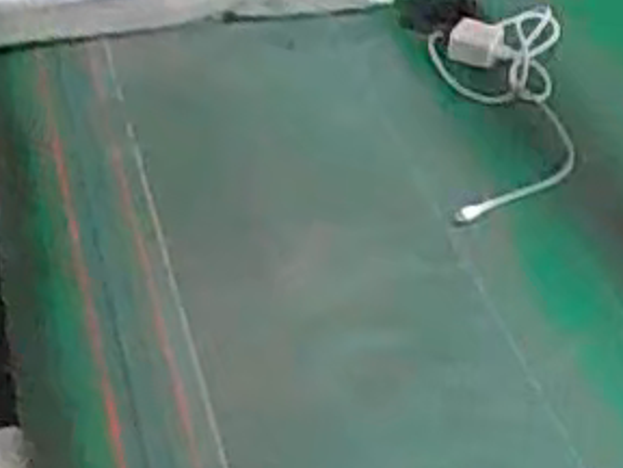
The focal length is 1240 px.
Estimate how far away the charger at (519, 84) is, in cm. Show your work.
Edge pixels: (468, 18), (499, 209)
Real size ~ 16.5 cm
Apparent size = sqrt((499 - 468)**2 + (209 - 18)**2) = 193 px
Depth = focal length * real size / apparent size = 1240 * 16.5 / 193 = 106.0 cm
